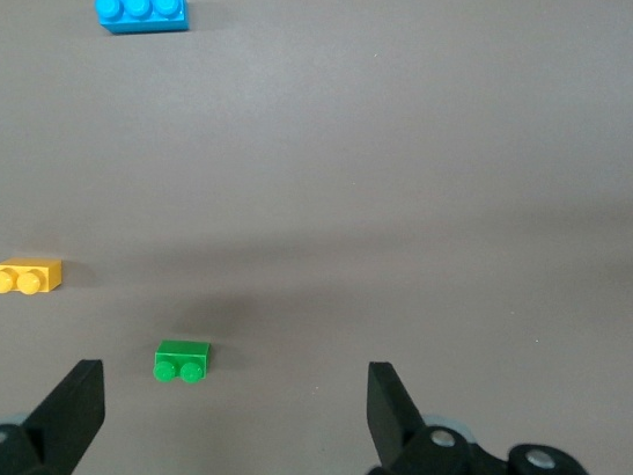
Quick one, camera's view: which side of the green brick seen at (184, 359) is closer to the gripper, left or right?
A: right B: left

A: right

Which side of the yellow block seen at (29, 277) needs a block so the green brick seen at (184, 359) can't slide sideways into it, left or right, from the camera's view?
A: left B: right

B: right

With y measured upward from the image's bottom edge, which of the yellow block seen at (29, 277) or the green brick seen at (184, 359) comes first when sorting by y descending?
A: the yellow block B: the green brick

A: the yellow block

